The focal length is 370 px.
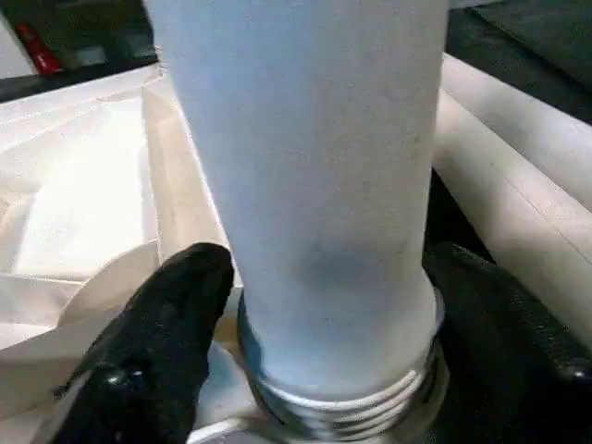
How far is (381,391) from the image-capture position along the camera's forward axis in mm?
77

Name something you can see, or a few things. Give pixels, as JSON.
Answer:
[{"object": "threaded collar", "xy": [341, 403]}]
